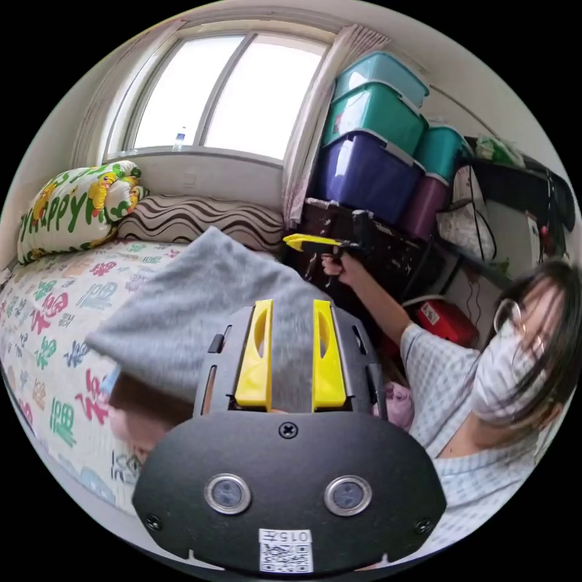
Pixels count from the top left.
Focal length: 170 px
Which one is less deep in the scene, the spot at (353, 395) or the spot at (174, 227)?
spot at (353, 395)
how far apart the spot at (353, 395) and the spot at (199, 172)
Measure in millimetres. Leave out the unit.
1238
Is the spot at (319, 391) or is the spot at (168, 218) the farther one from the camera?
spot at (168, 218)
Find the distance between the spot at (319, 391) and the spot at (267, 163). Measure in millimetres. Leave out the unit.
1191
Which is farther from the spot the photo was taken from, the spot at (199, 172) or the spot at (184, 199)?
spot at (199, 172)
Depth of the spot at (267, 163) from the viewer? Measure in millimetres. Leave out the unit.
869
